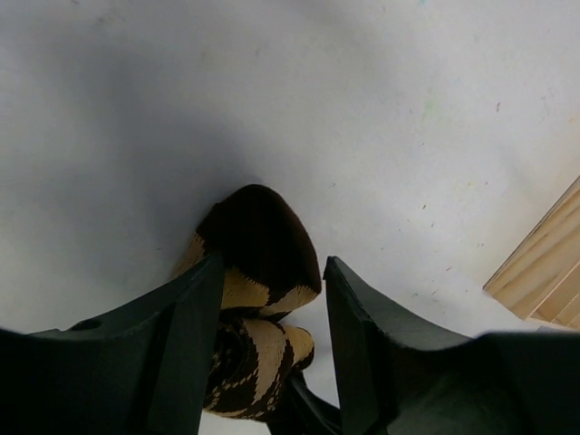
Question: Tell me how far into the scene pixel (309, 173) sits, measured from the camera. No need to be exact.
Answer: Roughly 17 cm.

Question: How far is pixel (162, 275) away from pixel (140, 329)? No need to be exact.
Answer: Roughly 10 cm.

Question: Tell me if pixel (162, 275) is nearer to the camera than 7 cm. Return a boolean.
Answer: False

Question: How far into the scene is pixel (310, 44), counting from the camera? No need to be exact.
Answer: Roughly 14 cm.

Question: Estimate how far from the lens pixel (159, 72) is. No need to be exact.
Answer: Roughly 12 cm.

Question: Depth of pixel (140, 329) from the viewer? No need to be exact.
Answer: Roughly 7 cm.

